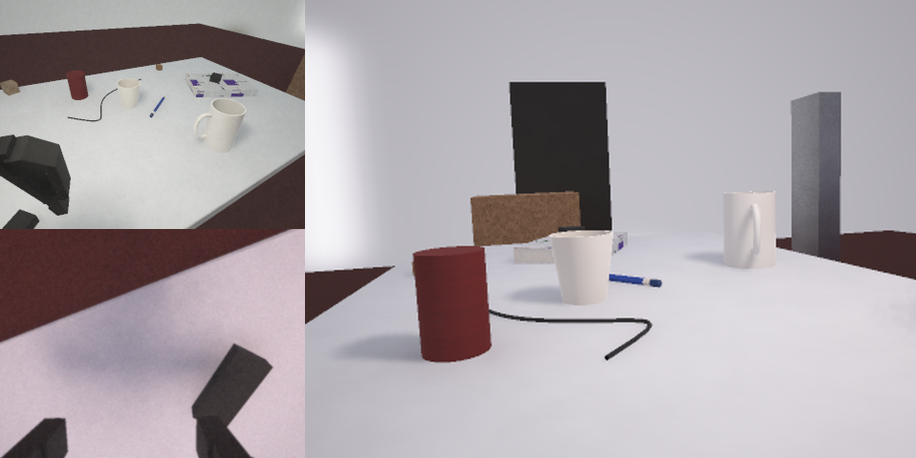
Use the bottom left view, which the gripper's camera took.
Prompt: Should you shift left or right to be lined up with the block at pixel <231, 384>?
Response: It's right for the block at pixel <231, 384>.

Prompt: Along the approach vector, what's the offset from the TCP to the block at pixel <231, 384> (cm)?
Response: About 9.5cm.

